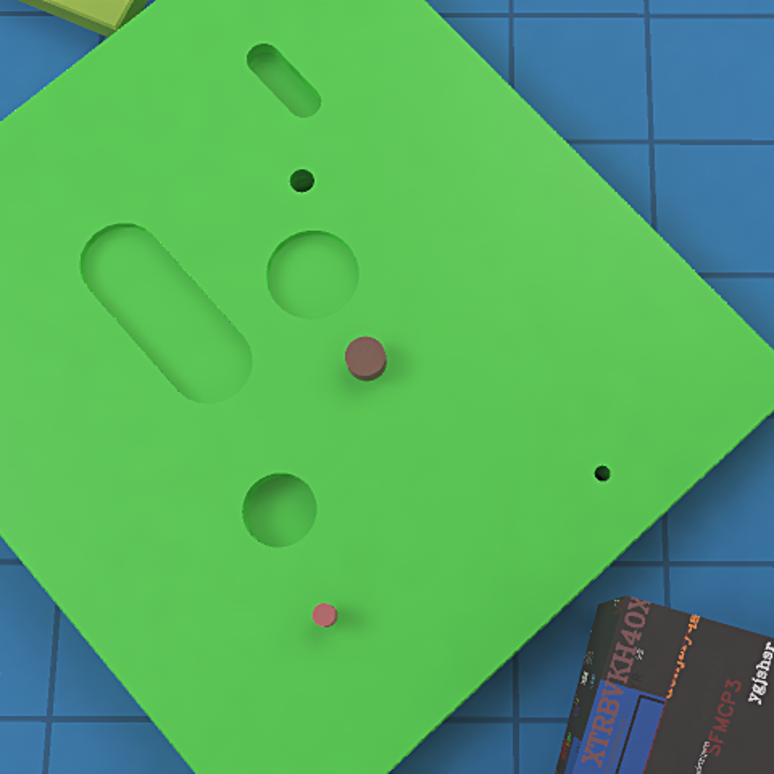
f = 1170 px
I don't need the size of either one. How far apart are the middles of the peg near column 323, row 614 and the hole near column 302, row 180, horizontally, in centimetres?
12 centimeters

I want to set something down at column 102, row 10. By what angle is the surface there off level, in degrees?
1 degree

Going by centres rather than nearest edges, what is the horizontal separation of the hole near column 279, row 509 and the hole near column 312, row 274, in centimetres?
7 centimeters

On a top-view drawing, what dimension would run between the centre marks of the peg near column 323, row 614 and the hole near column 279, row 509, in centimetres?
3 centimeters

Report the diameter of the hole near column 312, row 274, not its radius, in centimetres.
3 centimeters

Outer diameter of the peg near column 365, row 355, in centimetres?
1 centimeter

